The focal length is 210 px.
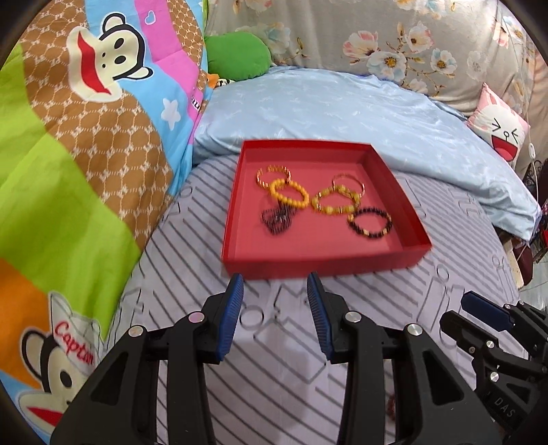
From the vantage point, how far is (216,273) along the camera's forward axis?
238 mm

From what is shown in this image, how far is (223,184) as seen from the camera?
13.62 inches

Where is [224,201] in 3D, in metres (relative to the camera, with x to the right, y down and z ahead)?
(-0.076, -0.033, 0.319)

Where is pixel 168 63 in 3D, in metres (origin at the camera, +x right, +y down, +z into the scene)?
(-0.228, -0.345, 0.315)

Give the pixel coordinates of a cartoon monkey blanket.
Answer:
(85, 136)

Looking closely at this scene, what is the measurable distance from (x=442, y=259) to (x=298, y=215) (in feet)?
0.77

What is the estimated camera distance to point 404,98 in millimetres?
712

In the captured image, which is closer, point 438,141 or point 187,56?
point 187,56

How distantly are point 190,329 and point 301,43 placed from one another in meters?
1.16

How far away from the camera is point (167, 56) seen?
312mm

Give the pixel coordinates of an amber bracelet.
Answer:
(334, 202)

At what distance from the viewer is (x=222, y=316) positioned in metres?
0.08

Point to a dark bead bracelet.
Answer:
(370, 223)

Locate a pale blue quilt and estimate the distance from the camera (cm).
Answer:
(342, 113), 48.6 cm

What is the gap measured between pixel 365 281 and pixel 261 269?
12.5cm

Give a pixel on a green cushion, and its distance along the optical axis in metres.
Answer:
(239, 55), 0.685 metres

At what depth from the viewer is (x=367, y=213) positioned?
0.976ft

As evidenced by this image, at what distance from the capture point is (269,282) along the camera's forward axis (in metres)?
0.23

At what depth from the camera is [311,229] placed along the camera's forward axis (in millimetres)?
280

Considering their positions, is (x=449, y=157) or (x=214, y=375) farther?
(x=449, y=157)

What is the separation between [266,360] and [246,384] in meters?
0.03

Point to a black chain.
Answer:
(275, 217)

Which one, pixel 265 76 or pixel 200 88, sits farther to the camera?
pixel 265 76
